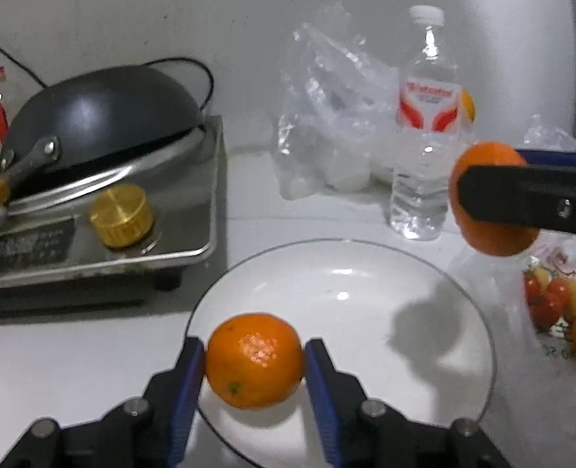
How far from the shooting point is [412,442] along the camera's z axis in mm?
60

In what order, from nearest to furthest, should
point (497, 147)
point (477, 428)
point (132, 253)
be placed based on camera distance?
point (477, 428) < point (497, 147) < point (132, 253)

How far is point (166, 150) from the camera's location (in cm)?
28.8

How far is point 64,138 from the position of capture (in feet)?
0.828

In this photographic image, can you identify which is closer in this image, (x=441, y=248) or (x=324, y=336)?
(x=324, y=336)

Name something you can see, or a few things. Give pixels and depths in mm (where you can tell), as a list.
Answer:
- white plate [358, 270]: 232 mm
- cooker [88, 244]: 181 mm
- orange [254, 359]: 106 mm
- water bottle [426, 141]
- black wok [98, 115]: 272 mm

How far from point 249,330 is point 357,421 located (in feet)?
0.177

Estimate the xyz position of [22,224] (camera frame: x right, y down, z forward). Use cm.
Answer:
(-21.9, -1.5, 19.7)

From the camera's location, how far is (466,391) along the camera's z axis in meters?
0.134

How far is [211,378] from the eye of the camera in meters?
0.109

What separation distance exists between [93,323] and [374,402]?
0.727 ft

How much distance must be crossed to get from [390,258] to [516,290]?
0.127m

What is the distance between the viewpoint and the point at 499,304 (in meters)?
0.212

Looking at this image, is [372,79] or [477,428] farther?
[372,79]

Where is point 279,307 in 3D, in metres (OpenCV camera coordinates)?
(-0.005, 0.049, 0.210)

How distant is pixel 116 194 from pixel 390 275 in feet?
0.638

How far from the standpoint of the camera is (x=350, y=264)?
23.4 cm

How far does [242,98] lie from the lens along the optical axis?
0.548 m
